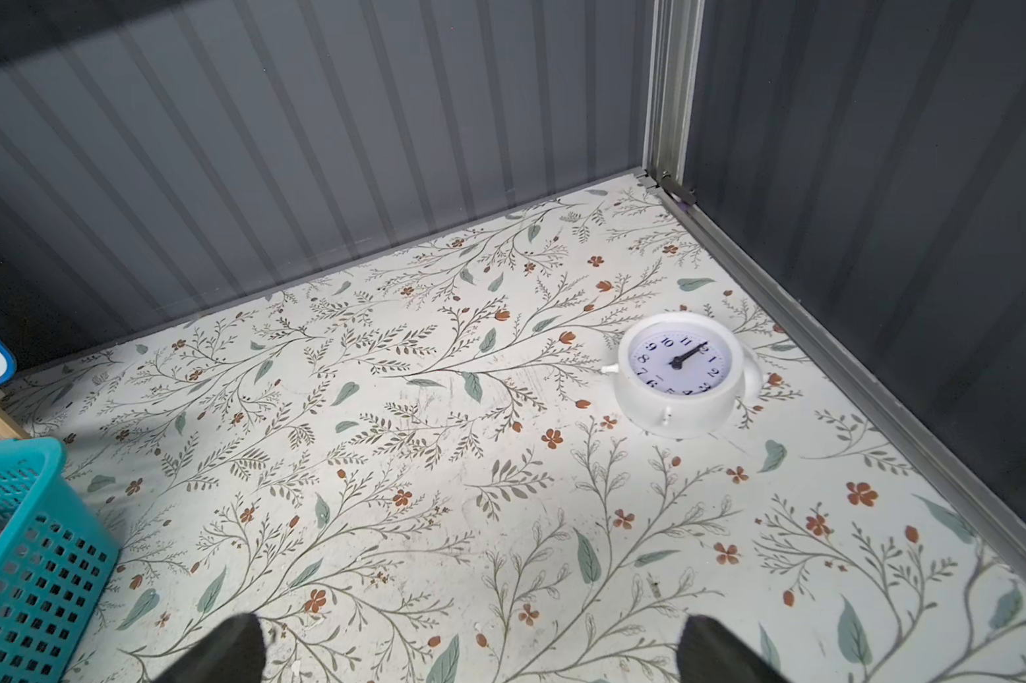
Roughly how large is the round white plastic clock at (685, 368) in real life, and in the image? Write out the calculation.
Actual size ≈ 9.4 cm
Edges: (626, 416), (730, 332)
Apparent size = √((730 − 626)² + (416 − 332)²) = 134 px
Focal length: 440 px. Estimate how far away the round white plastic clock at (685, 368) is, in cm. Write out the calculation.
Distance from the camera = focal length × actual size / apparent size = 440 × 9.4 / 134 = 30.9 cm
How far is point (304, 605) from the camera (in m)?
0.308
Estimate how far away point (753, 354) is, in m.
0.356
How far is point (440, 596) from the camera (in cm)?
29.4
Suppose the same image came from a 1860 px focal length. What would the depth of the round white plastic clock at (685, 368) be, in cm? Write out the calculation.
Distance from the camera = focal length × actual size / apparent size = 1860 × 9.4 / 134 = 130.5 cm
